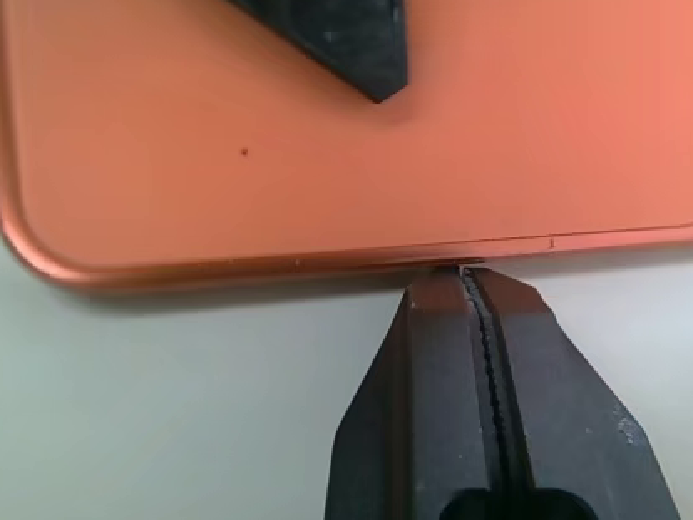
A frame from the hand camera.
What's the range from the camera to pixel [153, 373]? about 3.6 inches
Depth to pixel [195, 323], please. about 3.7 inches
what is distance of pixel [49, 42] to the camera about 3.0 inches
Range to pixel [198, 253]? about 3.2 inches
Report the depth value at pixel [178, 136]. about 3.2 inches
